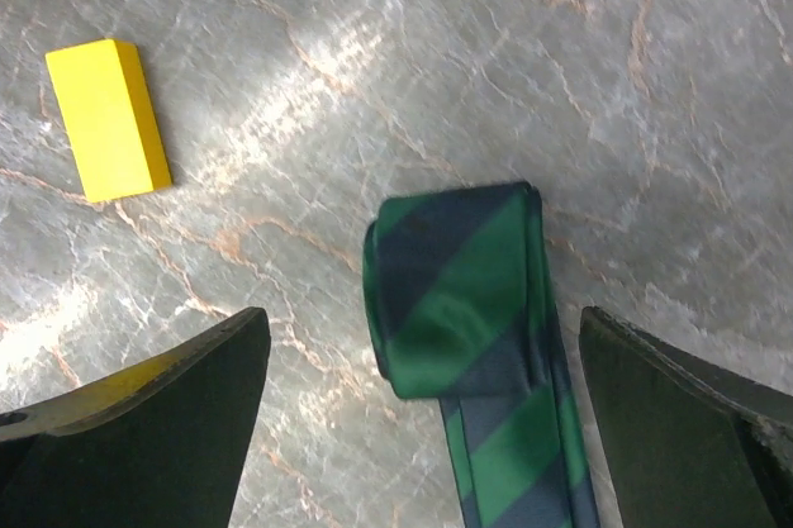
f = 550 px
Taking image rows numbered from the top, is the row of the dark green-and-navy plaid fabric necktie minus the row of the yellow block located at (98, 76) positive or negative? Positive.
With y pointing up, when moving the mouse from the yellow block located at (98, 76) to the dark green-and-navy plaid fabric necktie, is the vertical offset negative or positive? Negative.
Imagine showing someone this image flipped left-to-right; which object would they see farther right, the yellow block located at (98, 76) or the dark green-and-navy plaid fabric necktie? The yellow block.
Camera's view: is rightward or leftward the way to push the yellow block located at (98, 76) so it ends up touching the dark green-and-navy plaid fabric necktie? Rightward.
